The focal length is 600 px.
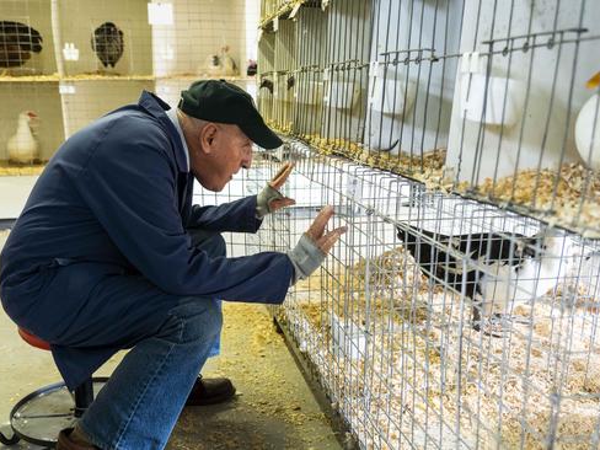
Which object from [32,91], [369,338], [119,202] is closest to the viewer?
[119,202]

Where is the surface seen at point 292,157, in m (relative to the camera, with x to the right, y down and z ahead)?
(-0.03, -0.25, 2.20)

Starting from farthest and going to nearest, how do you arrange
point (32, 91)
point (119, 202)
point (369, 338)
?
point (32, 91), point (369, 338), point (119, 202)

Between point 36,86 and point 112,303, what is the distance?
390 centimetres

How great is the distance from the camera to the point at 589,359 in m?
2.05

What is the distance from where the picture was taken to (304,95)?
2.09 metres

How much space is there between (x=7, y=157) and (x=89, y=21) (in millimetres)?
1273

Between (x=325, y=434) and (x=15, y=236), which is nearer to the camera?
(x=15, y=236)

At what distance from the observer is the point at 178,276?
132 centimetres

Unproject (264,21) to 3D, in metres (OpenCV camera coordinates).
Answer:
(-0.16, -0.91, 2.68)

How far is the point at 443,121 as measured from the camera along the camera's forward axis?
1444 millimetres

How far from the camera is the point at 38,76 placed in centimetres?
420

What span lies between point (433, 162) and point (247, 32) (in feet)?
10.4

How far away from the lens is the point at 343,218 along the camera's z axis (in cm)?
173

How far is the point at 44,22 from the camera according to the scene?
4.69m

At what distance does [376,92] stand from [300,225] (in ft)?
4.87

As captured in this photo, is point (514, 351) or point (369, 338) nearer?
point (369, 338)

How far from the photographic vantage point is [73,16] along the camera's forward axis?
465 centimetres

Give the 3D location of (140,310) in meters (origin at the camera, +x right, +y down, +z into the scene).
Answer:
(-0.37, 0.20, 1.37)

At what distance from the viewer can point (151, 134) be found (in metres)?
1.38

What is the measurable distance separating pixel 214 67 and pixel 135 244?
3286mm

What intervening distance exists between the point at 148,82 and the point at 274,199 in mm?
3197

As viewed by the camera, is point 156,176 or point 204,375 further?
point 204,375
